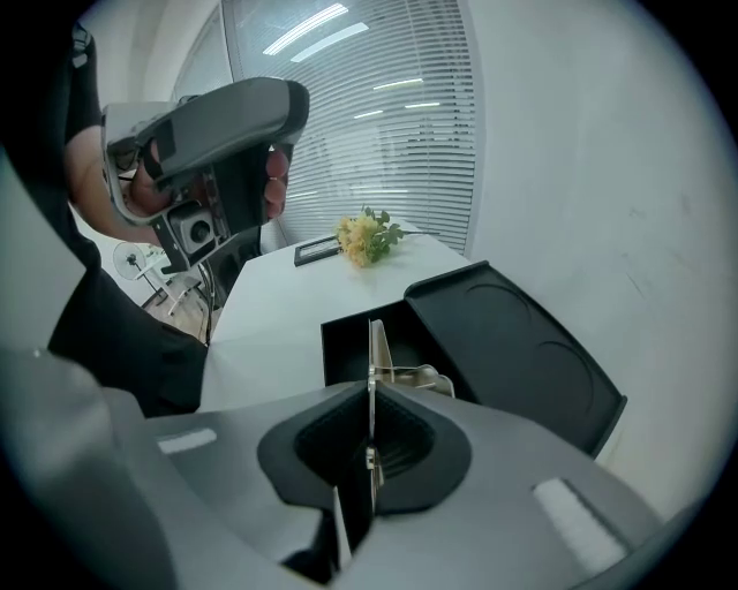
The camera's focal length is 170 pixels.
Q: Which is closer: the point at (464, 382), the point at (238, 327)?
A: the point at (464, 382)
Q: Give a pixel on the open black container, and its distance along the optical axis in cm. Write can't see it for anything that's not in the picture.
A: (352, 338), 23.9 centimetres
